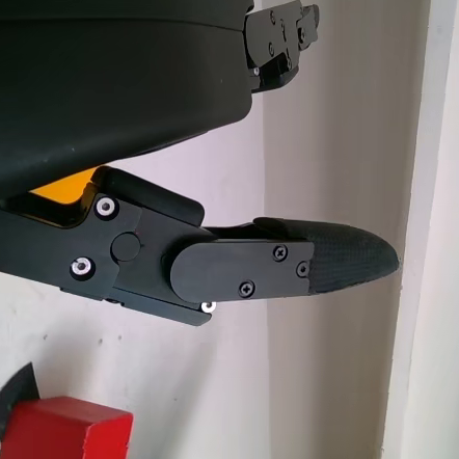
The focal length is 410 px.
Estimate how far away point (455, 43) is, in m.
0.440
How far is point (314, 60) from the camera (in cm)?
48.2
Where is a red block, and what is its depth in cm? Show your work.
Pixel: (66, 431)
Edges: (6, 427), (132, 427)
Span in pixels = 132 - 6 = 126 px
Actual span ≈ 5.9 cm
Distance = focal length * actual span / span in pixels = 410 * 5.9 / 126 = 19.2 cm
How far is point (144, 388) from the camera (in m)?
0.298
